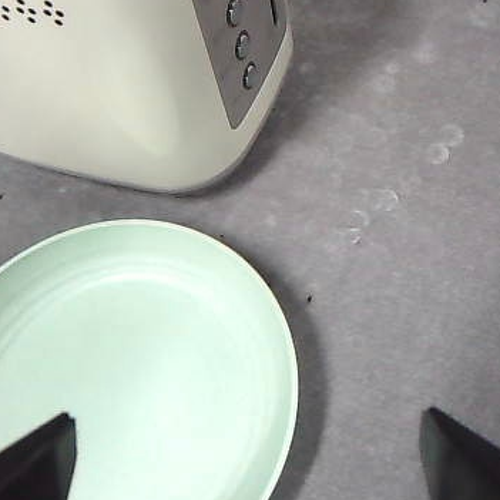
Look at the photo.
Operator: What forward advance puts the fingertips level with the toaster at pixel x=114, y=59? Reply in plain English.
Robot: In the gripper's forward direction, the gap from the tips to the toaster at pixel x=114, y=59 measures 197 mm.
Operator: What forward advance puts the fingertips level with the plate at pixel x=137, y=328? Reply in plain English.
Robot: In the gripper's forward direction, the gap from the tips to the plate at pixel x=137, y=328 measures 219 mm.
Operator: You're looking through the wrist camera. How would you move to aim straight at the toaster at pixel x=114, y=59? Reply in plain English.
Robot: For the TCP to aim directly at the toaster at pixel x=114, y=59, the required in-plane correction is 59 mm to the left and 59 mm up.
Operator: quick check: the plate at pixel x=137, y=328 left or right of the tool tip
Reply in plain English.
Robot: The plate at pixel x=137, y=328 lies to the gripper's left.
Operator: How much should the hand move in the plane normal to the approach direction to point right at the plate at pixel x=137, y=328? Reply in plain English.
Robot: To line the gripper up with the plate at pixel x=137, y=328 in its own frame, it should move 62 mm to the left and 84 mm down.
